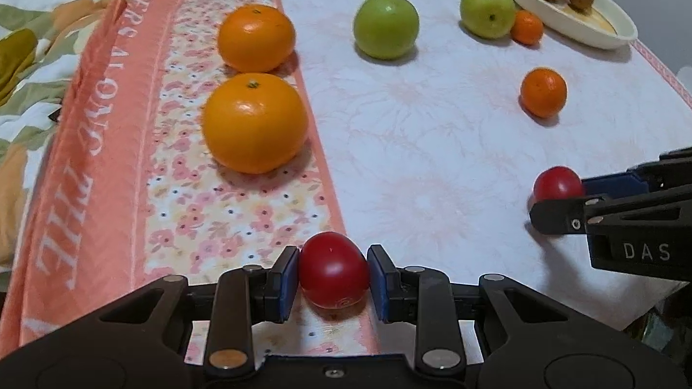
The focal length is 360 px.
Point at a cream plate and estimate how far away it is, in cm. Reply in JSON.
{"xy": [578, 26], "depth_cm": 29.4}
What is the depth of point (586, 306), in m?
0.156
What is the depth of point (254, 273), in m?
0.111
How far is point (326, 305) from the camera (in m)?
0.141
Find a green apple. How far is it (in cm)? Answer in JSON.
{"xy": [387, 20], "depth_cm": 24.9}
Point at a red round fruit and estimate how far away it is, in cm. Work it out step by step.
Position in the image: (333, 267)
Endpoints: (333, 232), (333, 308)
Span in pixels = 308 - 232 = 76 px
True span ≈ 3.2 cm
Distance from the camera = focal length * true span / span in pixels = 360 * 3.2 / 76 = 15.2 cm
